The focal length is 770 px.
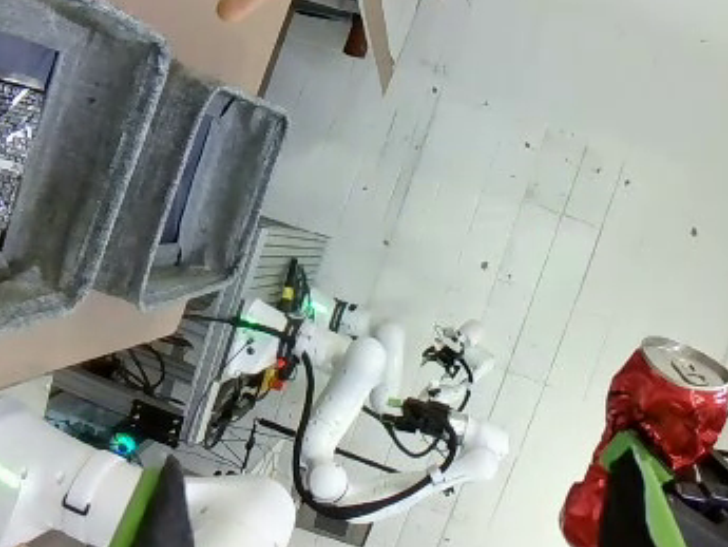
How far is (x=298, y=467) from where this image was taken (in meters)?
2.011

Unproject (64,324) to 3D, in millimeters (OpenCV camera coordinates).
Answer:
(-290, 49, 704)

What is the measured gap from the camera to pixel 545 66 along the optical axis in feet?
11.773

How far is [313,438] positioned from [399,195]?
6.408 feet

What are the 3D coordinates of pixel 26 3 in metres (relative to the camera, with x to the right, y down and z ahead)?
(-0.222, -0.179, 0.452)

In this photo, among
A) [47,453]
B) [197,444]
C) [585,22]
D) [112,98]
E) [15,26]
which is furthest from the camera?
[585,22]

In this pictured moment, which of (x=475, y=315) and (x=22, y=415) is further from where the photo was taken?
(x=475, y=315)

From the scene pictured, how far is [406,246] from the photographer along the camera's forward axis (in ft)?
12.223

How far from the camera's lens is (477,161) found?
3.659 metres

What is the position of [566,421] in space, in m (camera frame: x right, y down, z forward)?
(1.004, 0.729, 3.665)

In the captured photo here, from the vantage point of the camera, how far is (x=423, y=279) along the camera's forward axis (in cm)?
372.5

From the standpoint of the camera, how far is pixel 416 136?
3690 millimetres

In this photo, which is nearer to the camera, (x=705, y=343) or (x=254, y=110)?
(x=254, y=110)

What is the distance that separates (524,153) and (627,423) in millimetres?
3378

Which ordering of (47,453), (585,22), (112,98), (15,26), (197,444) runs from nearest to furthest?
(15,26) → (112,98) → (47,453) → (197,444) → (585,22)

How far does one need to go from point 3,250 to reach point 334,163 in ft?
10.654

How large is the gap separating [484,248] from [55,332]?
10.230ft

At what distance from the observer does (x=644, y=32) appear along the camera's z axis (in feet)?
11.512

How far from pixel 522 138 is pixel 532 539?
6.619 ft

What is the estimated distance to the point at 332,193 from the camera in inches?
147.89

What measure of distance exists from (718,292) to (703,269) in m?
0.141

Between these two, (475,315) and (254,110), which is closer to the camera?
(254,110)

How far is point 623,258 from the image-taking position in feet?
11.779
